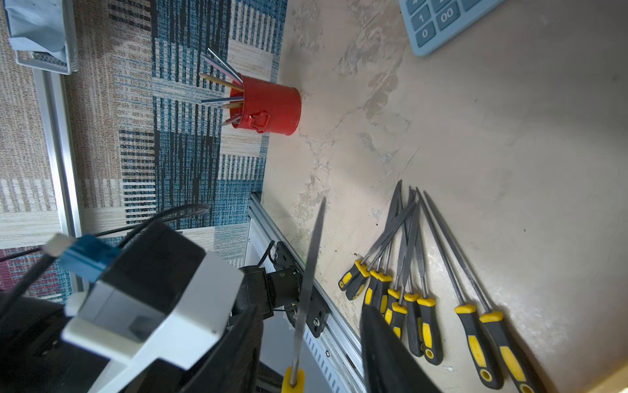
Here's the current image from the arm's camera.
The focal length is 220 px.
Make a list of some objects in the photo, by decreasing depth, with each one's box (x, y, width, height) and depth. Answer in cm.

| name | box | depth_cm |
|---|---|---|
| red metal cup | [230, 75, 71, 60] | 41.0 |
| light blue calculator | [399, 0, 105, 56] | 22.0 |

